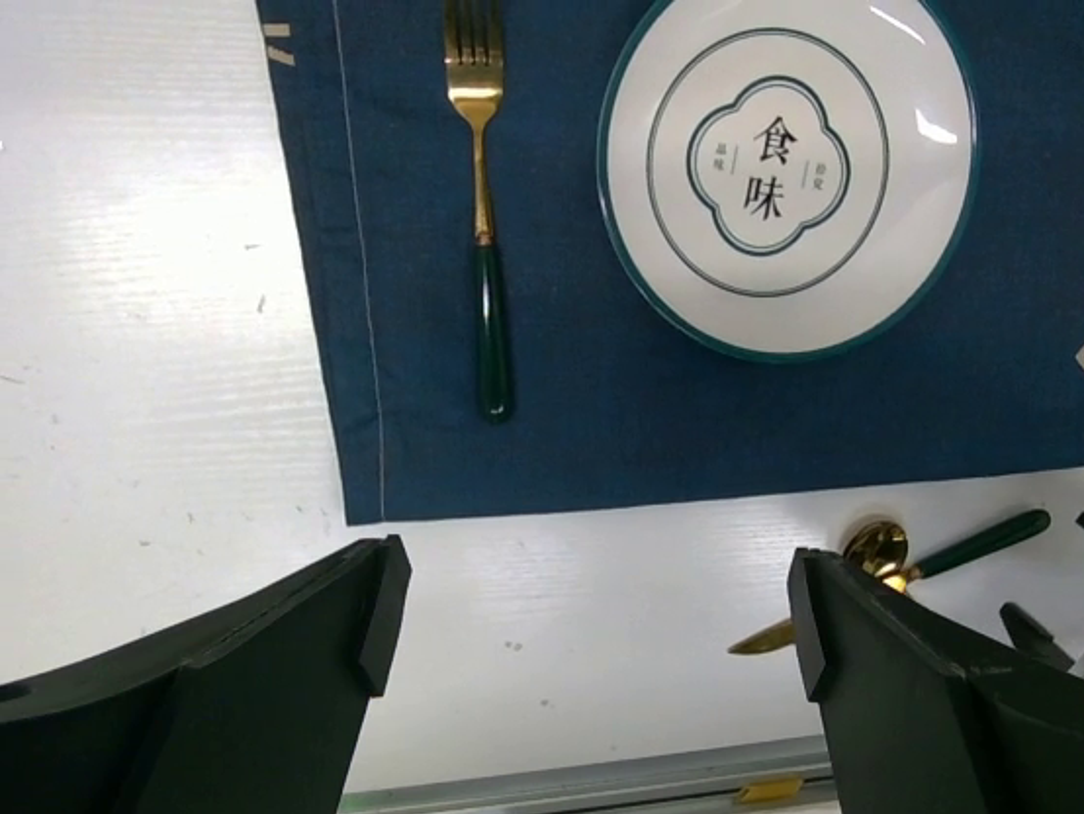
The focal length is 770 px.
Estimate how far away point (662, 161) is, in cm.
34.9
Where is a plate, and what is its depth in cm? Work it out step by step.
Pixel: (787, 141)
Edge pixels: (599, 180), (973, 180)
Size in pixels = 973 − 599 = 374 px
Physical size ≈ 18.0 cm
Distance = focal length × physical size / size in pixels = 770 × 18.0 / 374 = 37.1 cm
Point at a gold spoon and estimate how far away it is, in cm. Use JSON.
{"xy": [879, 546], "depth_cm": 42.6}
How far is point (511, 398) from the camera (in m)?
0.374
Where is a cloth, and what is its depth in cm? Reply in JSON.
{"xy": [1043, 361], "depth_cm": 40.8}
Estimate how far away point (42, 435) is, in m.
0.353
